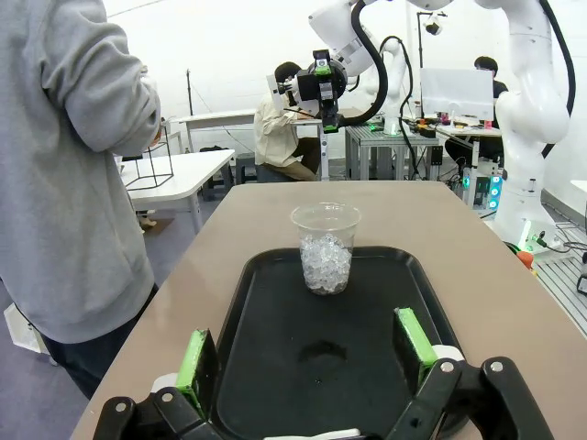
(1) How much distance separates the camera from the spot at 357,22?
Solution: 0.585 m or so.
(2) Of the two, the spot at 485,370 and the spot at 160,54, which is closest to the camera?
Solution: I'd say the spot at 485,370.
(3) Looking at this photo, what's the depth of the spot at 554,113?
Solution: I'd say 0.533 m.
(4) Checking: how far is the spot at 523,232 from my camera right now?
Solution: 0.684 m, roughly.
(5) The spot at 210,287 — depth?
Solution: Maybe 0.476 m.
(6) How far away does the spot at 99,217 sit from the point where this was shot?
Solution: 0.419 m.
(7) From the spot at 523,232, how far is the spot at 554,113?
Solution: Roughly 0.302 m.
